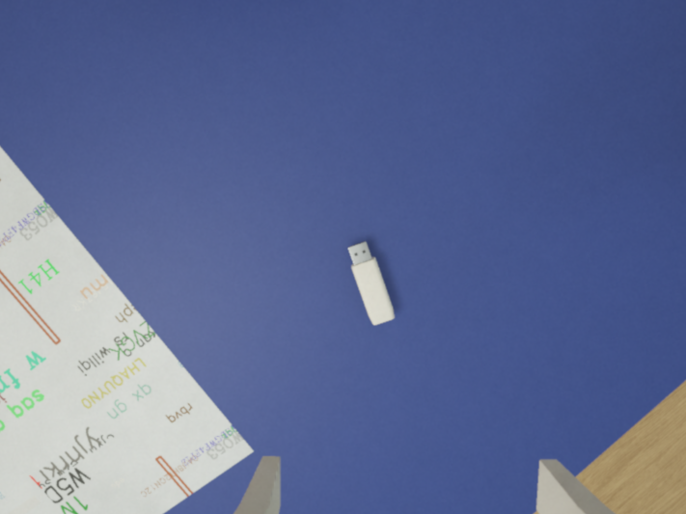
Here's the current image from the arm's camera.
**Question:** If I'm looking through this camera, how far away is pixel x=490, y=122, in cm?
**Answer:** About 29.9 centimeters from the camera.

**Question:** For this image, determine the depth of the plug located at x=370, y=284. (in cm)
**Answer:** 30.7 centimeters, roughly.

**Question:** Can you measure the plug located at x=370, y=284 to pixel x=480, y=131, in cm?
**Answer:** I'd say 11.6 centimeters.

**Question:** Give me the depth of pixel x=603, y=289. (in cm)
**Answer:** 31.5 centimeters from the camera.

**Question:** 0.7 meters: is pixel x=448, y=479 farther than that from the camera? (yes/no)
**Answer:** No

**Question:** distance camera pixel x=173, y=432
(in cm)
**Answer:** That's 33.8 centimeters.

